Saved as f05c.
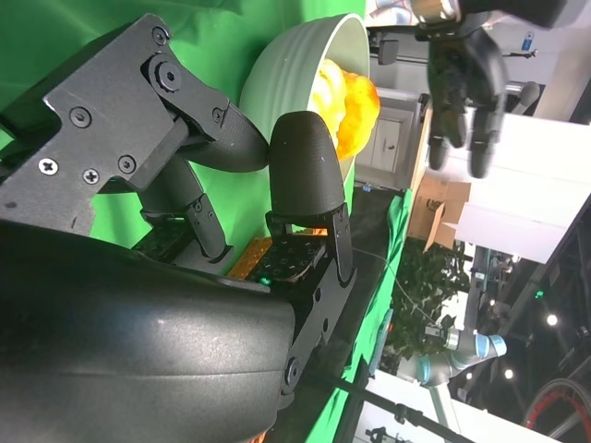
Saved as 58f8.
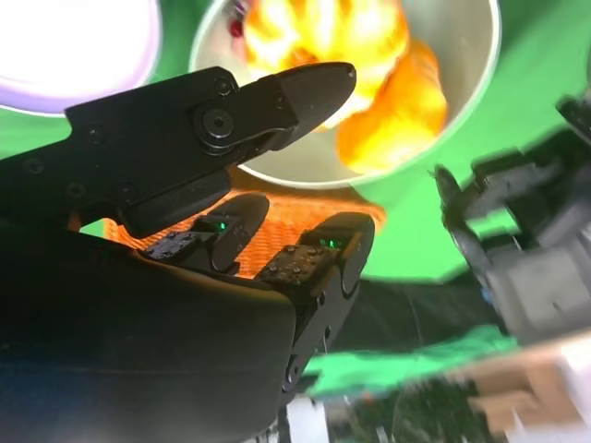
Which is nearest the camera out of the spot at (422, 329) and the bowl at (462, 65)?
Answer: bowl at (462, 65)
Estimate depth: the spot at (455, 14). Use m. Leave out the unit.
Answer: 0.25
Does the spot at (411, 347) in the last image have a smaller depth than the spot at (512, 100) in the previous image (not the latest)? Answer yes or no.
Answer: Yes
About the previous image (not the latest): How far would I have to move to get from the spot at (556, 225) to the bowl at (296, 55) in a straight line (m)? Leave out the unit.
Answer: 2.83
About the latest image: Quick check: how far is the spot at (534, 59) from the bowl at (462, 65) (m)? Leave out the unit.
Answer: 0.13
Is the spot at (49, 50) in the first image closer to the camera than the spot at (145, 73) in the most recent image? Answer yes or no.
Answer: Yes
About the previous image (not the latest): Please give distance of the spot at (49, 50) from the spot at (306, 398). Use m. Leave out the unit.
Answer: 0.90
